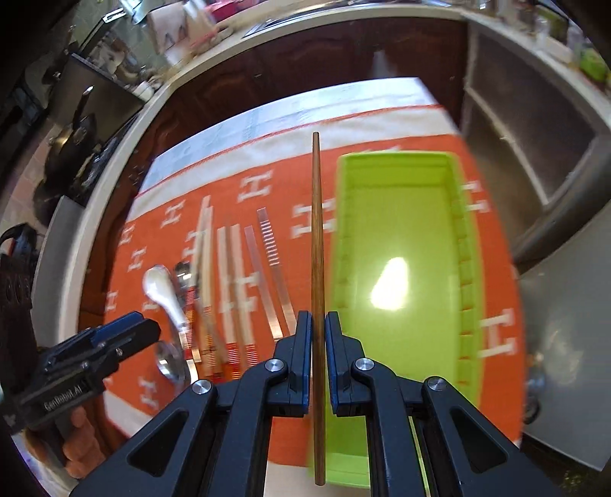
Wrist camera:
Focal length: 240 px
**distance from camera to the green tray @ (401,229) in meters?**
0.223

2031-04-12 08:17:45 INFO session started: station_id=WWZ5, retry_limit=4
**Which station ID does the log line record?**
WWZ5

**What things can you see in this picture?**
Chopsticks, spoons, a green tray, a table covering, a gripper, cabinets and a counter

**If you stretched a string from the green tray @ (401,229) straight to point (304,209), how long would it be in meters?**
0.112

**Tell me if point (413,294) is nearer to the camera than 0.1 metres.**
no

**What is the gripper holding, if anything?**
A brown wooden chopstick

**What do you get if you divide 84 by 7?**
Dividing 84 by 7 gives 12.

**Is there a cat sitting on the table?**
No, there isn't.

